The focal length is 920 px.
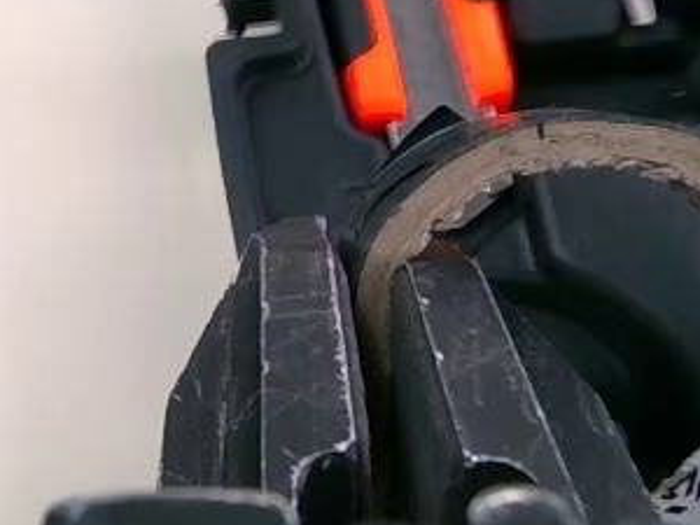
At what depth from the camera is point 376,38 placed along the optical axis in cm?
16.0

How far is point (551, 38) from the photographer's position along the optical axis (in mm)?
167

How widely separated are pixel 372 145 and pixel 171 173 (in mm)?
44

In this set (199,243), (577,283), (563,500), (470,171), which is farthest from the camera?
(199,243)

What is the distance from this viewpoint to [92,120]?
0.18 meters

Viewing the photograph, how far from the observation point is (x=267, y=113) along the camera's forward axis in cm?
15.1

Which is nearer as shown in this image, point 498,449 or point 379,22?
point 498,449

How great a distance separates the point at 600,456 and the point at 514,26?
11.5 centimetres

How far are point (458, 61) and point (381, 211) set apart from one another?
78 mm

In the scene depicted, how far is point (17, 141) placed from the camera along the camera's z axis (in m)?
0.18

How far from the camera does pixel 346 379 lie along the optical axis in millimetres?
68

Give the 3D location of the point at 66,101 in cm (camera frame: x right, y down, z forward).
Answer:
(-5.6, -3.2, 18.0)

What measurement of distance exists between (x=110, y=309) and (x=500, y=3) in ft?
0.29

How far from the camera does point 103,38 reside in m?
0.18

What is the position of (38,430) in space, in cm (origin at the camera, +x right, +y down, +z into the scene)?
(-5.3, 2.9, 15.7)

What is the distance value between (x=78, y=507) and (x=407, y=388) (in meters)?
0.03

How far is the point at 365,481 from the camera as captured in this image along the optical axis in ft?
0.21

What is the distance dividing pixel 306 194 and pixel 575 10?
6.1 centimetres

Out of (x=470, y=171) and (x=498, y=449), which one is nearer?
(x=498, y=449)

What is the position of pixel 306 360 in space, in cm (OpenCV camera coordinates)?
(-0.3, 0.7, 6.9)

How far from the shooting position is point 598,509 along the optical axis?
0.06 metres

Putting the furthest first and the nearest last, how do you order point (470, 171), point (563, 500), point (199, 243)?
point (199, 243)
point (470, 171)
point (563, 500)
